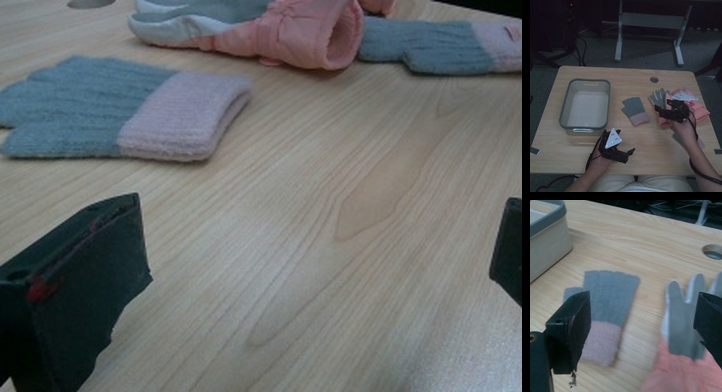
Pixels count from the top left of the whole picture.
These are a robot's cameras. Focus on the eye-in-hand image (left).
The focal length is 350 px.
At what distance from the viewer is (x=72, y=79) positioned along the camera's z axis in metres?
0.244

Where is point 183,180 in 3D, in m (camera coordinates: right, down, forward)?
(-0.039, -0.008, 0.185)

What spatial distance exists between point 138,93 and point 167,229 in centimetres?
10.7

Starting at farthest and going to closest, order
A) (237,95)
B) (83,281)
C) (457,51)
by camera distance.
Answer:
1. (457,51)
2. (237,95)
3. (83,281)

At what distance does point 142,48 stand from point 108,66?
0.198 feet

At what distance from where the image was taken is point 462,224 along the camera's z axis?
0.158 meters

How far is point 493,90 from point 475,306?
0.189 m

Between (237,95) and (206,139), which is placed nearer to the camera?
(206,139)

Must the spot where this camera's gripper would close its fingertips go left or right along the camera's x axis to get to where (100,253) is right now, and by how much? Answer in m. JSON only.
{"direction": "left", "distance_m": 0.051}

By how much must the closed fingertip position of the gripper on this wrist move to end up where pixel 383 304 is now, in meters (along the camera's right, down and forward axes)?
(0.029, 0.035, 0.019)

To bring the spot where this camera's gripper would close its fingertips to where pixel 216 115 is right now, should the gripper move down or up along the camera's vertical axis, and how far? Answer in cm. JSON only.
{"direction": "up", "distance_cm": 5.2}

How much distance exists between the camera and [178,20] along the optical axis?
10.95 inches

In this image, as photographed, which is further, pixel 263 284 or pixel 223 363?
pixel 263 284

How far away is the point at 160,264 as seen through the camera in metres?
0.148

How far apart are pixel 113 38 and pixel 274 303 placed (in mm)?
297

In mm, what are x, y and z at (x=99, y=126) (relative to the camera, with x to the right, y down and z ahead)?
(-90, -39, 203)

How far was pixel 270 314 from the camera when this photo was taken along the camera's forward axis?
0.425ft

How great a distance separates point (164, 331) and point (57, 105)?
16.5 centimetres

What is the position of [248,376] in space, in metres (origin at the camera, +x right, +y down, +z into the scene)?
(-0.004, 0.058, 0.114)

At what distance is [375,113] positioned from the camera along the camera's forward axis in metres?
0.226

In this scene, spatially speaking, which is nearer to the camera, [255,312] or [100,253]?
[100,253]

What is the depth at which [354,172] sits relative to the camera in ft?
0.610

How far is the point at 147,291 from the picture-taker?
13.7 centimetres

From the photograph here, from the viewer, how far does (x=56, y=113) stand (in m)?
0.217

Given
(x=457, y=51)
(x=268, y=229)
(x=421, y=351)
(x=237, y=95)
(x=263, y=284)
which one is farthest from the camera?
(x=457, y=51)

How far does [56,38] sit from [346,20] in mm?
257

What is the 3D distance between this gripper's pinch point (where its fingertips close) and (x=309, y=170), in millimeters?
79
